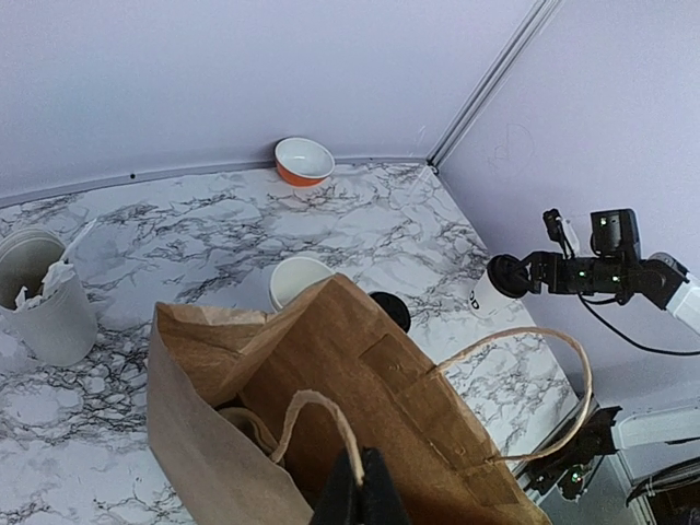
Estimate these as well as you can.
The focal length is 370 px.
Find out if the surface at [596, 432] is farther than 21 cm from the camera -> Yes.
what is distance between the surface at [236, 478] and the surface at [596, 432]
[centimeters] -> 58.9 cm.
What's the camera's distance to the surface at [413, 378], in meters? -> 0.235 m.
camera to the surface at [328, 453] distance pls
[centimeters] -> 30.1 cm.
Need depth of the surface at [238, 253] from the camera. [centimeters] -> 56.8 cm.
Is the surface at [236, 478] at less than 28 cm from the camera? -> Yes.
